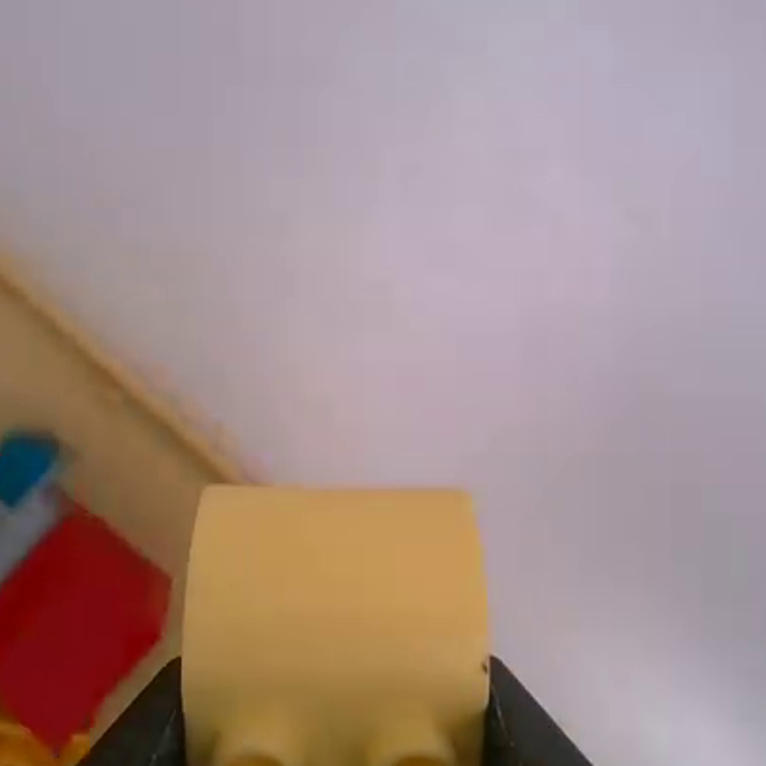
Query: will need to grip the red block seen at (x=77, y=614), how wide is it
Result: 3.9 centimetres
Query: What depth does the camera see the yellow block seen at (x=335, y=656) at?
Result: 8.1 centimetres
